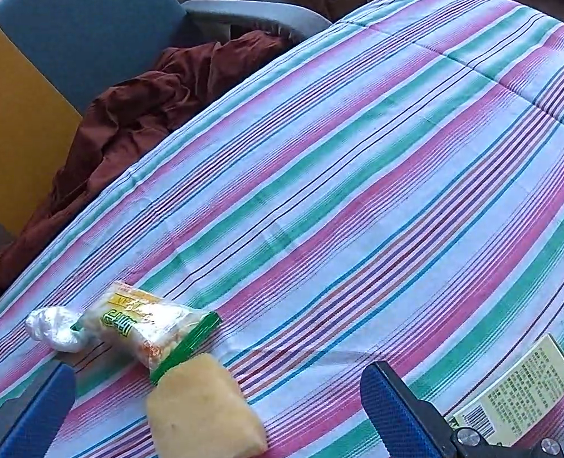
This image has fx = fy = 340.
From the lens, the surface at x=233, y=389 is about 16 centimeters away.
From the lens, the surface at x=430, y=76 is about 28 centimeters away.
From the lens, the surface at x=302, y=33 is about 46 centimeters away.
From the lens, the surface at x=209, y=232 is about 26 centimeters away.
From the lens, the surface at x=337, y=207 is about 24 centimeters away.
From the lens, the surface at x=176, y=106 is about 49 centimeters away.
